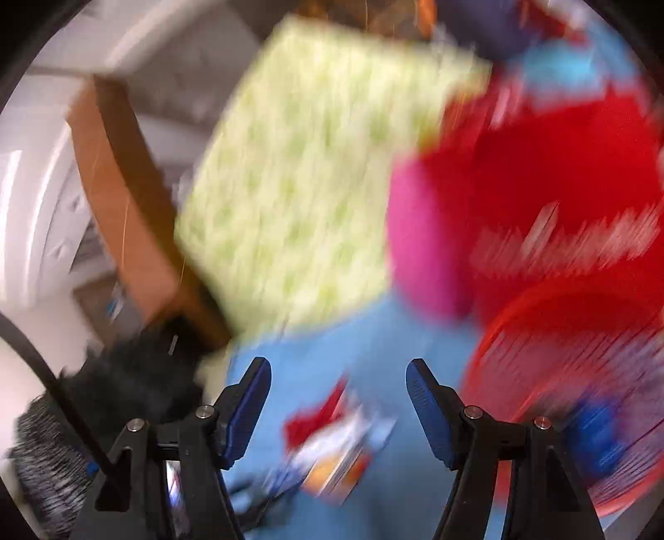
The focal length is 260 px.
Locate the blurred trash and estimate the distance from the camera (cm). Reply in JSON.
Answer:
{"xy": [332, 449], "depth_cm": 28.9}

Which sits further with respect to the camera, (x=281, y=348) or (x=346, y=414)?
(x=281, y=348)

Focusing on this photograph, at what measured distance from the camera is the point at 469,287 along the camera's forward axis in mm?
339

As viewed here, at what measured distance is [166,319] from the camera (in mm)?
1093

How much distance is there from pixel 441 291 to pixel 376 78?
65.1 cm

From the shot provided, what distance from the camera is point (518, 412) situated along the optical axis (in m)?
0.229

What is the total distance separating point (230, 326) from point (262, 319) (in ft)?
0.675

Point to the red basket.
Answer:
(581, 374)

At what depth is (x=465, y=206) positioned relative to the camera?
0.256 m

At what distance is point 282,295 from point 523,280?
0.910m

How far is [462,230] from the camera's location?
28.3 cm

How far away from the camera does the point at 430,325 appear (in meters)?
0.543

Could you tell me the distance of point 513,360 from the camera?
0.733 ft

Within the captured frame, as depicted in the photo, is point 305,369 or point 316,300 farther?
point 316,300

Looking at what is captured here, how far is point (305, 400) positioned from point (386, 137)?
0.735 meters

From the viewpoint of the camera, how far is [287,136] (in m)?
0.970

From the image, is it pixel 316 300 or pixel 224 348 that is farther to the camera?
pixel 224 348

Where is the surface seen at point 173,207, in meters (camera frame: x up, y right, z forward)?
(0.509, -0.975, 1.232)

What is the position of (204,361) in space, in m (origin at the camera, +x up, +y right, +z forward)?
(-0.354, -0.680, 1.153)
